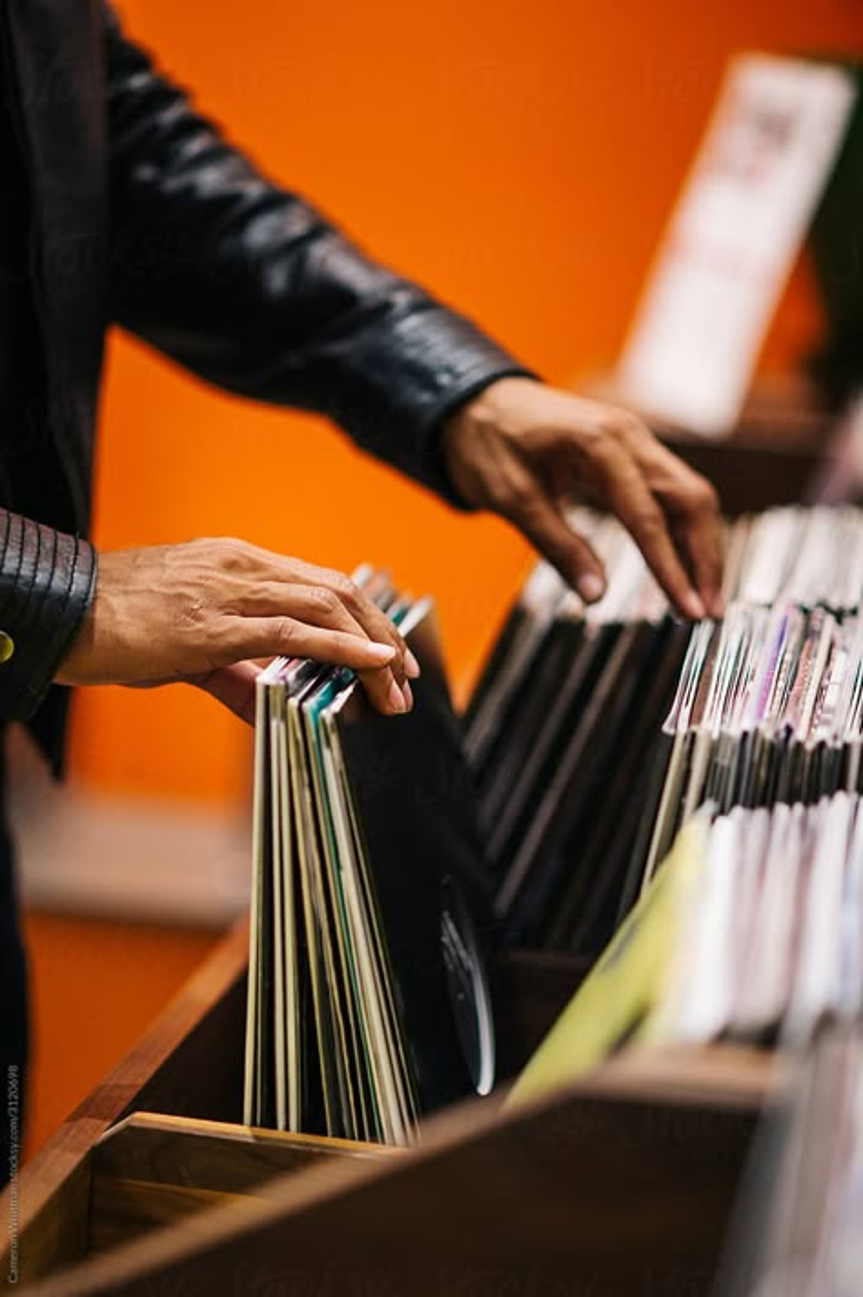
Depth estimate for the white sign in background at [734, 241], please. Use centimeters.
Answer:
Depth: 246.5 cm.
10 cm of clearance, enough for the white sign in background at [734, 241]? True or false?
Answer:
false
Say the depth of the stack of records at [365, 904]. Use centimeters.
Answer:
I'd estimate 122.6 cm.
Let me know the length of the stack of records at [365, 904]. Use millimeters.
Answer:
307 mm end to end.
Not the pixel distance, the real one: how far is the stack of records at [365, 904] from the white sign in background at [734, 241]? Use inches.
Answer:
Around 55.7 in, point to point.
